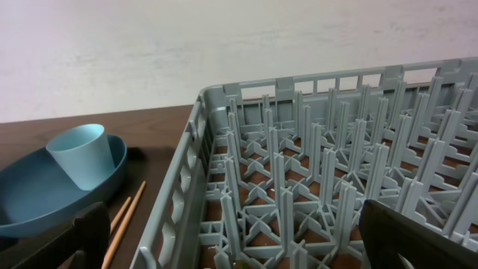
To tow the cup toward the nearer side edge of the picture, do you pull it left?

yes

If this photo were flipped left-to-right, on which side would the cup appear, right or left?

right

